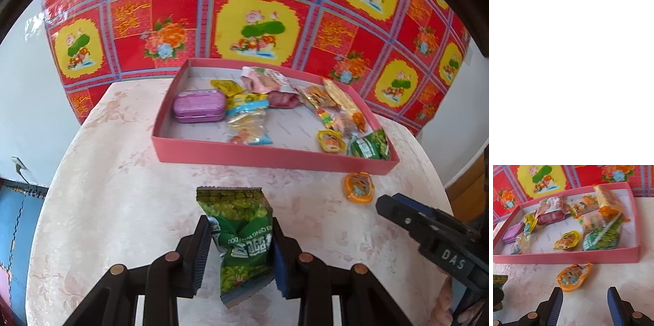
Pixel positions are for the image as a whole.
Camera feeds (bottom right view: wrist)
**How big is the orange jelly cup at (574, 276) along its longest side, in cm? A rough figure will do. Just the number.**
4

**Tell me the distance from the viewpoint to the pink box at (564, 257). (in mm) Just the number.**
161

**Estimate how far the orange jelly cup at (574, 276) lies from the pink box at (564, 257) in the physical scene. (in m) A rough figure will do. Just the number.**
0.03

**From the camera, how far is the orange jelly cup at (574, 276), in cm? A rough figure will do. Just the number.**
15

